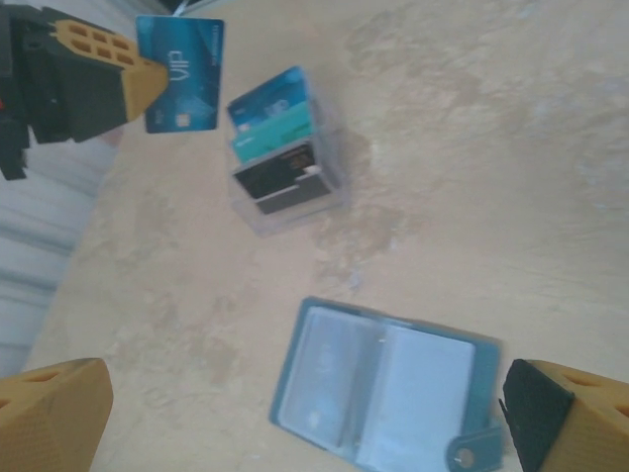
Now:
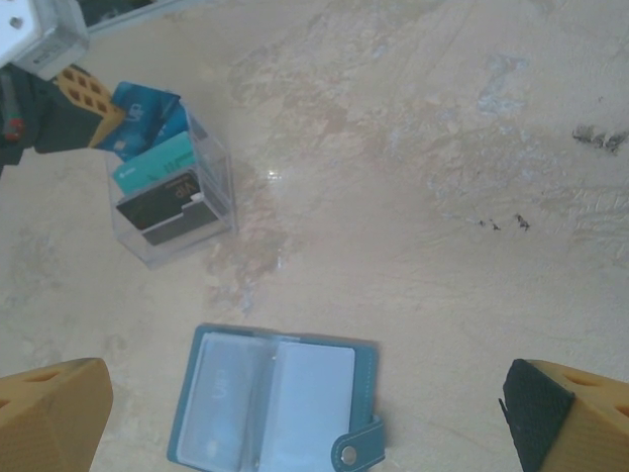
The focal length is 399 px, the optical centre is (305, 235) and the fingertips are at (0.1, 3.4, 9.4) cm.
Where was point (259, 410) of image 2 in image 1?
[363, 391]
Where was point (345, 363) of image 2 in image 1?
[462, 358]
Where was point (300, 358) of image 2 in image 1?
[411, 345]
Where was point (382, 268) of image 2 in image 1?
[513, 260]
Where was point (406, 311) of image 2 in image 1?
[540, 311]
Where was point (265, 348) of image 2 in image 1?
[372, 329]
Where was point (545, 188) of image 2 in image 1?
out of view
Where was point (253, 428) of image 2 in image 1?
[357, 407]
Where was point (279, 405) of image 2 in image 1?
[385, 390]
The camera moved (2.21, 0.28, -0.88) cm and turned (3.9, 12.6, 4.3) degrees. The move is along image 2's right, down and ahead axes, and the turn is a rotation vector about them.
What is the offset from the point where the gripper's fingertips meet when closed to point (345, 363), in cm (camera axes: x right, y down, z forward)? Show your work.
Same point in image 1: (462, 358)
Lens distortion: small
Corrected for the turn = (462, 358) rotated by (-3.9, -12.6, -4.3) degrees = (379, 371)
Shift in x = 379 − 345 = 34 px
Pixels from centre = 379 − 305 = 74 px
Depth = (focal length × move right − pixels from centre × move ahead) ÷ shift = (399 × 2.21 − 74 × (-0.88)) ÷ 34 = (881.79 − (-65.12)) ÷ 34 = 946.91 ÷ 34 = 27.9 cm
Right of the camera = (x − centre x) × depth ÷ focal length = (345 − 305) × 27.9 ÷ 399 = 2.8 cm
Down from the camera = (y − centre y) × depth ÷ focal length = (363 − 235) × 27.9 ÷ 399 = 9.0 cm
From the fingertips = (right, down, depth) − fingertips = (2.8, 9.0, 27.9) − (0.1, 3.4, 9.4) = (2.7, 5.6, 18.5) cm
Between the fingers? no
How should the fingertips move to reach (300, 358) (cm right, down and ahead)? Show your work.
Same point in image 1: (411, 345)
Lens distortion: small
Corrected for the turn = (411, 345) rotated by (-3.9, -12.6, -4.3) degrees = (331, 365)
Shift in x = 331 − 300 = 31 px
Pixels from centre = 331 − 305 = 26 px
Depth = (focal length × move right − pixels from centre × move ahead) ÷ shift = (399 × 2.21 − 26 × (-0.88)) ÷ 31 = (881.79 − (-22.88)) ÷ 31 = 904.67 ÷ 31 = 29.2 cm
Right of the camera = (x − centre x) × depth ÷ focal length = (300 − 305) × 29.2 ÷ 399 = -0.4 cm
Down from the camera = (y − centre y) × depth ÷ focal length = (358 − 235) × 29.2 ÷ 399 = 9.0 cm
From the fingertips = (right, down, depth) − fingertips = (-0.4, 9.0, 29.2) − (0.1, 3.4, 9.4) = (-0.5, 5.6, 19.8) cm
Between the fingers? no
